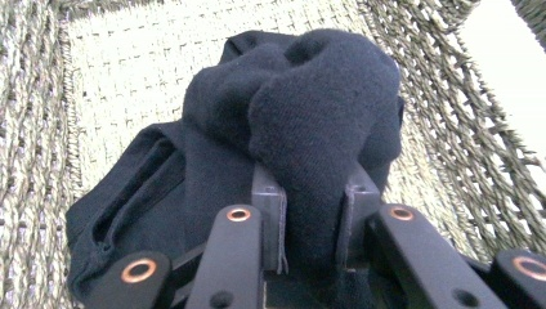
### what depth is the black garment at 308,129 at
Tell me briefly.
Roughly 81 millimeters.

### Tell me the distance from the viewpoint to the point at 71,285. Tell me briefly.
It's 154 millimeters away.

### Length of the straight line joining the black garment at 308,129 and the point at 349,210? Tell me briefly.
They're about 26 millimeters apart.

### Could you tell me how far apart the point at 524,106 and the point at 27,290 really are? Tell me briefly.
353 millimeters

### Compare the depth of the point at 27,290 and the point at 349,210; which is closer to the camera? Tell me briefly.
The point at 349,210, I think.

